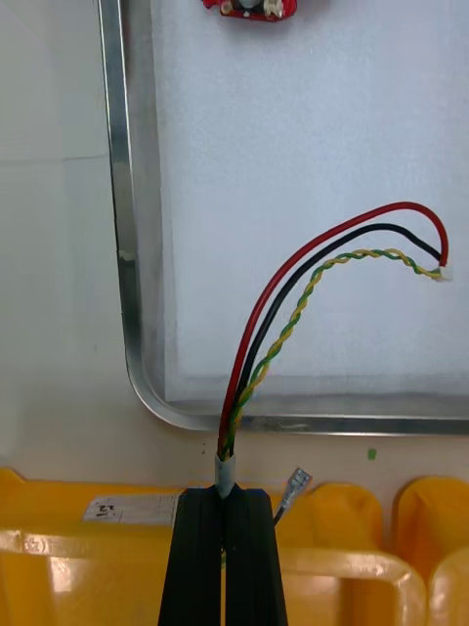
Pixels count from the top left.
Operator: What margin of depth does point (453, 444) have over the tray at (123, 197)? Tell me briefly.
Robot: Point (453, 444) is farther from the camera than the tray at (123, 197) by 3.6 cm.
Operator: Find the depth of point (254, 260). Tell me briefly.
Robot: Point (254, 260) sits 22.8 cm from the camera.
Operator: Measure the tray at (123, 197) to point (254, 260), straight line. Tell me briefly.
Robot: The distance separating the tray at (123, 197) and point (254, 260) is roughly 8.1 cm.
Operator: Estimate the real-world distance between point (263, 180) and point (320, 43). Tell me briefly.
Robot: Measured point to point, point (263, 180) and point (320, 43) are 7.6 cm apart.
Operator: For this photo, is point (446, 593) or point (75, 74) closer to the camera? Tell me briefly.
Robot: Of point (446, 593) and point (75, 74), the shallower in depth is point (446, 593).
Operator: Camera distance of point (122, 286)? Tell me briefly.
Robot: Point (122, 286) has a depth from the camera of 21.2 cm.
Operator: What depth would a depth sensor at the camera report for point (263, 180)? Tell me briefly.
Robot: In camera coordinates, point (263, 180) has a depth of 21.8 cm.
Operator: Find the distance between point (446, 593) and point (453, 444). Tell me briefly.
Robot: The 3D distance between point (446, 593) and point (453, 444) comes to 8.6 cm.
